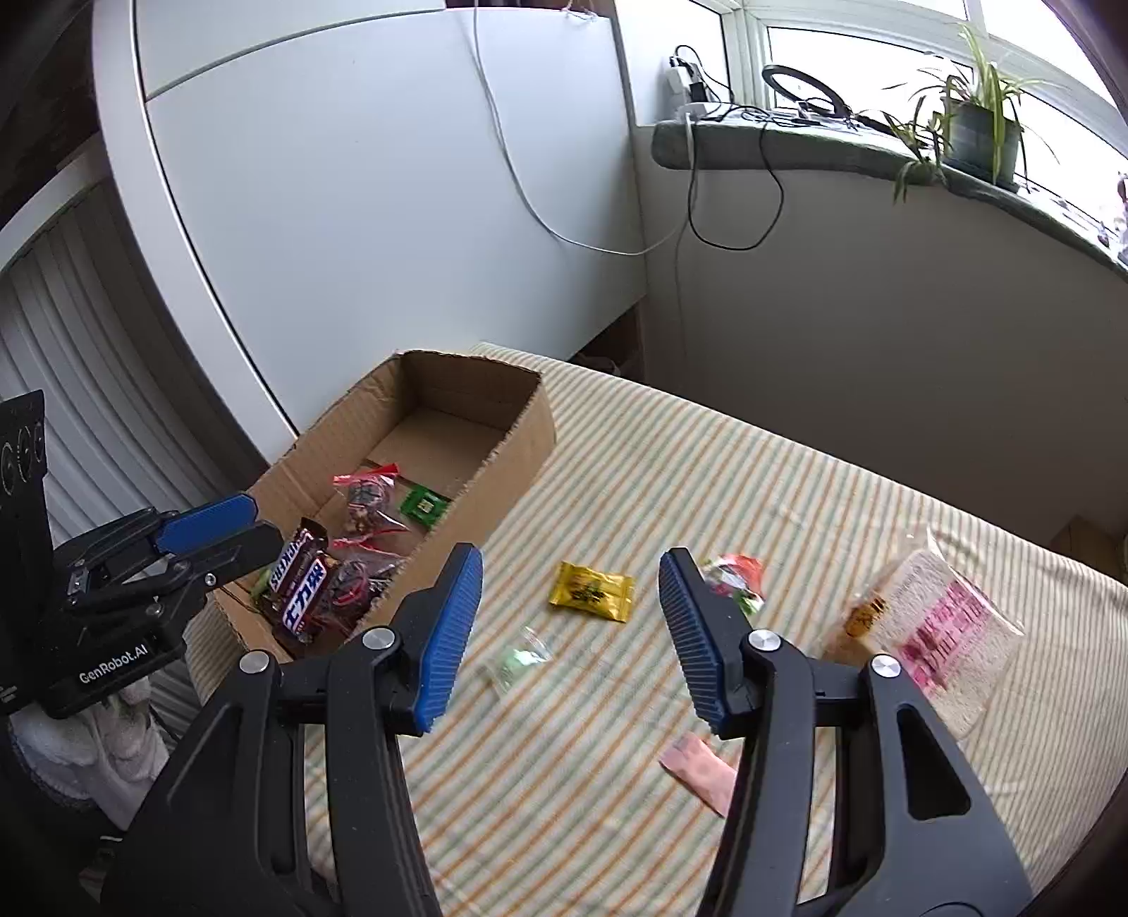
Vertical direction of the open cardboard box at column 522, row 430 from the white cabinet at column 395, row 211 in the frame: down
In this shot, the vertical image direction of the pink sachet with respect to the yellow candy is down.
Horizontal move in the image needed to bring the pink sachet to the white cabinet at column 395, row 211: left.
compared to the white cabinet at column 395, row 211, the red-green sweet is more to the right in this shot.
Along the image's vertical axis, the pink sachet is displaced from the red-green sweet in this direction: down.
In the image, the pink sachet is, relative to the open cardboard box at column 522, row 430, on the right.
